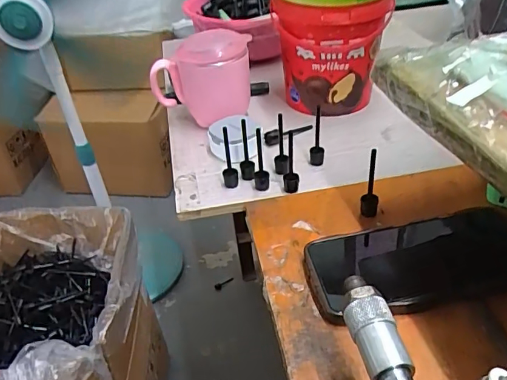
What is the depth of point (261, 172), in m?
0.43
